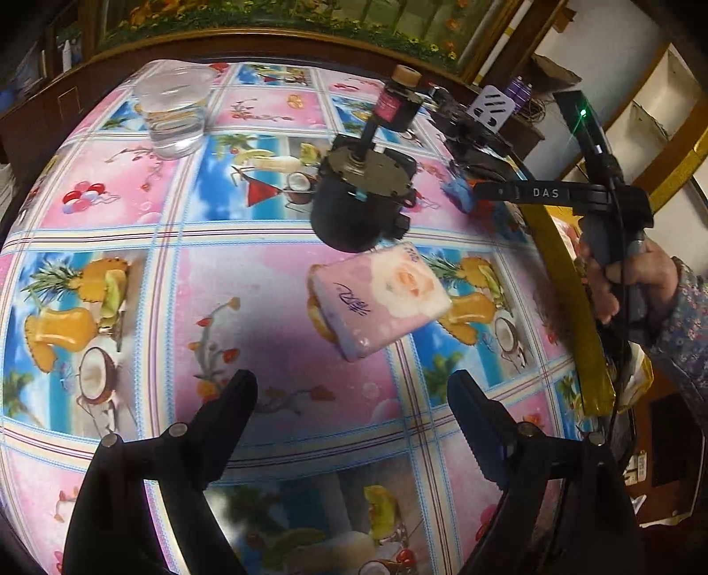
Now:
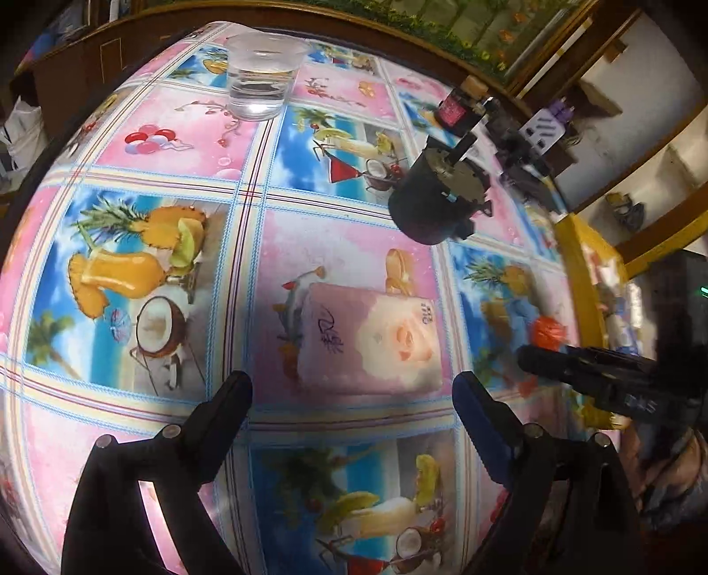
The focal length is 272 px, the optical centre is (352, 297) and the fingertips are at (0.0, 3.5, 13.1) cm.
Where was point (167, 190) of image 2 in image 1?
[97, 244]
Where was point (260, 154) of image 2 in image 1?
[179, 191]
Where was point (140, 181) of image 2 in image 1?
[75, 239]
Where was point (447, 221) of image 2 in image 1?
[368, 223]
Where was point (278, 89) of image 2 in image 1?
[189, 123]
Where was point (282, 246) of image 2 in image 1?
[197, 282]
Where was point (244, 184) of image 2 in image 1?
[162, 226]
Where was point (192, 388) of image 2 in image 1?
[127, 430]
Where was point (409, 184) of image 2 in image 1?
[320, 191]
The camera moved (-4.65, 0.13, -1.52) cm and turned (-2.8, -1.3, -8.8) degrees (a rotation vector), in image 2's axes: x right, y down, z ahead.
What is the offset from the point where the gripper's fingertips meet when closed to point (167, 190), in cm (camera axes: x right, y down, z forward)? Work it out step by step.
Same point in image 1: (97, 244)
Lens distortion: too large to triangulate
Depth ≈ 14.4 cm
Right of the camera ≈ -12.7 cm
Down from the camera ≈ -7.4 cm
From the fingertips = (right, down, depth) - fingertips = (-12.7, -7.4, 14.4) - (0.0, 3.5, 13.1) = (-12.7, -10.9, 1.3) cm
Between the fingers? no
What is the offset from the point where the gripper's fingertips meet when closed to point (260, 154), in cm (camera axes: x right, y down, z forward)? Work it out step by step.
Same point in image 1: (179, 191)
Lens distortion: too large to triangulate
Depth ≈ 18.7 cm
Right of the camera ≈ -7.4 cm
Down from the camera ≈ -11.5 cm
From the fingertips = (right, down, depth) - fingertips = (-7.4, -11.5, 18.7) - (0.0, 3.5, 13.1) = (-7.4, -15.0, 5.6) cm
Between the fingers? no
